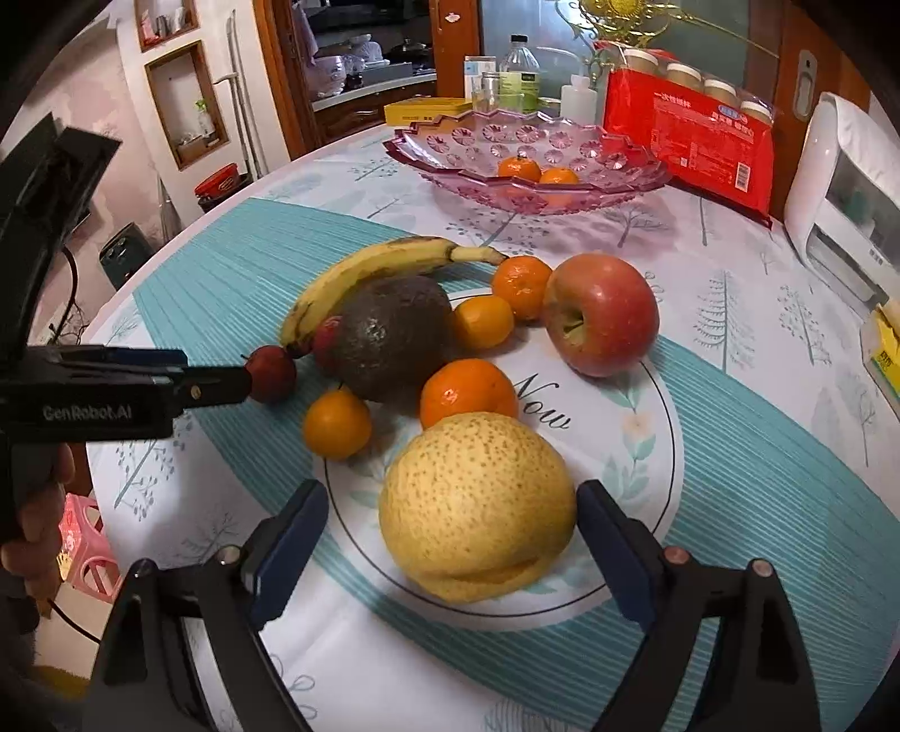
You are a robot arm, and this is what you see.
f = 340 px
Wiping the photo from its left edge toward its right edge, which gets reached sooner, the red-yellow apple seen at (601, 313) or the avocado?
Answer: the avocado
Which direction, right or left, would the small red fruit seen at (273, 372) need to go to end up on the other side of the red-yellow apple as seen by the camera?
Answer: right
